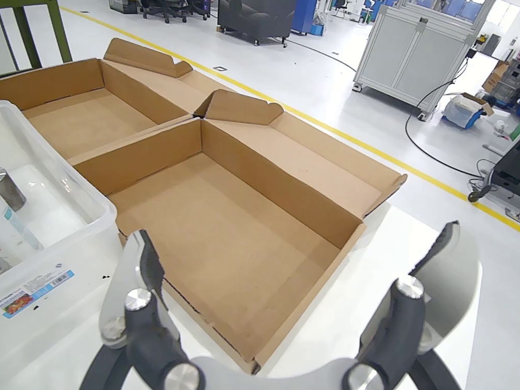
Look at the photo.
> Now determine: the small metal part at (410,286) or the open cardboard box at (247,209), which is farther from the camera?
open cardboard box
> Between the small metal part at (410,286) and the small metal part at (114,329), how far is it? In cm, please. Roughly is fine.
10
